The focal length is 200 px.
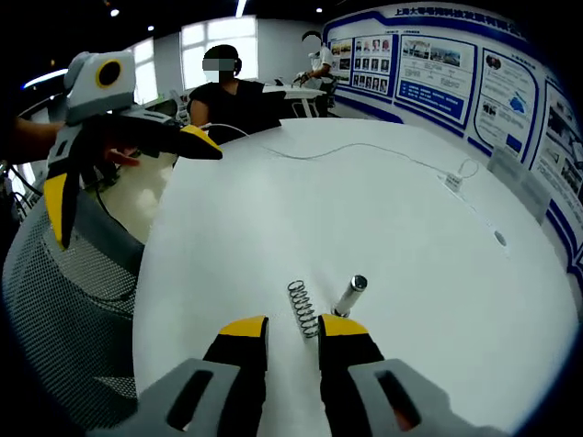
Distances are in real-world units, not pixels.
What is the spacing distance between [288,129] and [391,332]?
21.78 inches

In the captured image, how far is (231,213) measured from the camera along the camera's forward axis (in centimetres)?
25.3

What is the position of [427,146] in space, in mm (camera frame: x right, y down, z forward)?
(494, -270, 546)

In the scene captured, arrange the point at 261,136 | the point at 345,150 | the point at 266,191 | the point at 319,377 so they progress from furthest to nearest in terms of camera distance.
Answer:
the point at 261,136 > the point at 345,150 > the point at 266,191 > the point at 319,377

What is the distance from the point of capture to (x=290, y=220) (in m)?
0.243

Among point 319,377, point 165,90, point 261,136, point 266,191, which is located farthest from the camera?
point 165,90

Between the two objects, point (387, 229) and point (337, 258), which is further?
point (387, 229)

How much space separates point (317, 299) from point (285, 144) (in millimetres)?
376

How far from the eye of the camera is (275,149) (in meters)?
0.420

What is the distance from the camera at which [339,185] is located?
0.305 metres

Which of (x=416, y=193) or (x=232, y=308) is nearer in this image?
(x=232, y=308)

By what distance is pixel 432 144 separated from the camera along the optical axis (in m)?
0.583

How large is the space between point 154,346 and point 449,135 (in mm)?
2557

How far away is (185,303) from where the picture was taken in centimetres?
15.5

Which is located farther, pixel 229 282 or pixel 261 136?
pixel 261 136

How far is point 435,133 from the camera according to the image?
165.7cm

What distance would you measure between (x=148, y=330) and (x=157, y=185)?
224.6 centimetres

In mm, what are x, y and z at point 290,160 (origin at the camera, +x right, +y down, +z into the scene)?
(-3, -117, 374)

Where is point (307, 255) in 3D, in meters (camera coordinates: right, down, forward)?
(0.017, 0.040, 0.203)

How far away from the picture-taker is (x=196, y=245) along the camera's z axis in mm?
210

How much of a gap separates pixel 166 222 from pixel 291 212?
0.181m

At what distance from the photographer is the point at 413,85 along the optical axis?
5.443ft

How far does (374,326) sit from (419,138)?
786 mm
